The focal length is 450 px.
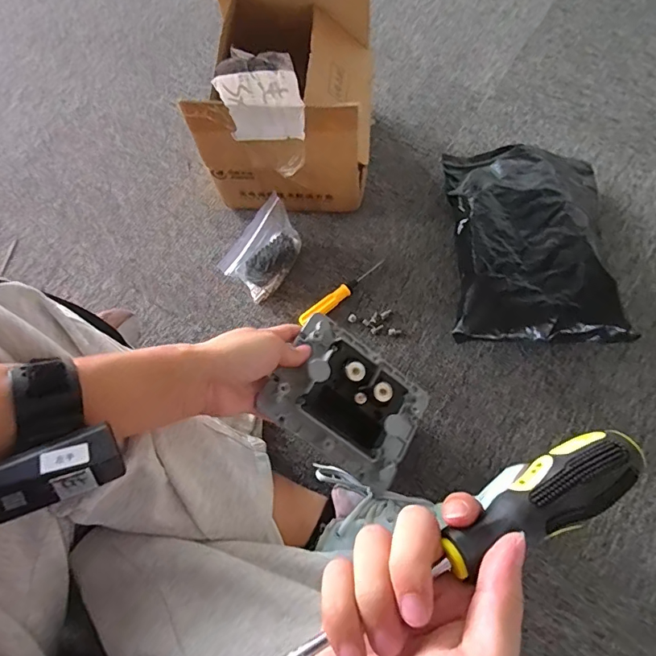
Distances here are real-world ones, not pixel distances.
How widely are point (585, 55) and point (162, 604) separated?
84.5 centimetres

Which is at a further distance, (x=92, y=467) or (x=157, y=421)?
(x=157, y=421)

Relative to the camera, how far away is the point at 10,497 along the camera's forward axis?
253mm

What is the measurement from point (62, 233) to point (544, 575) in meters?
0.69

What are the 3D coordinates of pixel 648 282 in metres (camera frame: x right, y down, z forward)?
(0.380, -0.055, 0.528)

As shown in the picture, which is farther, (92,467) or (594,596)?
(594,596)

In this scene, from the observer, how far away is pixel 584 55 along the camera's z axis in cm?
64.8

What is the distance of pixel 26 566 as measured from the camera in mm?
338

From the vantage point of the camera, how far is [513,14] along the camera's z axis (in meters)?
0.69

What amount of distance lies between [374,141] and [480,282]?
0.28 meters

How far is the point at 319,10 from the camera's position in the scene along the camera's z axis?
1.639 ft

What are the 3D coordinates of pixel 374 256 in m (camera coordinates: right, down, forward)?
(0.059, -0.090, 0.562)

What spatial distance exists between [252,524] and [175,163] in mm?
483

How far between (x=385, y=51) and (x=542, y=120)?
25.5 cm

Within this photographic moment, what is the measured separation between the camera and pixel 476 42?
669mm

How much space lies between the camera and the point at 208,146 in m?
0.47

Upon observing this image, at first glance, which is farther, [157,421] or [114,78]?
[114,78]

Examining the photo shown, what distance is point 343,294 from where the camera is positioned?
0.53 metres

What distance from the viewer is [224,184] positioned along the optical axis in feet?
1.76

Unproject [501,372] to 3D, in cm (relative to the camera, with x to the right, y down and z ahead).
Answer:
(19.3, 4.9, 50.1)

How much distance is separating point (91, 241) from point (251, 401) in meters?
0.35

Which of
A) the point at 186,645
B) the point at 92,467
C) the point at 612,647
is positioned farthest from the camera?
the point at 612,647

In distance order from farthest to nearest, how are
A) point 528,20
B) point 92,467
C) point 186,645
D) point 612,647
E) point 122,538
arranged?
point 528,20 > point 612,647 > point 122,538 > point 186,645 > point 92,467
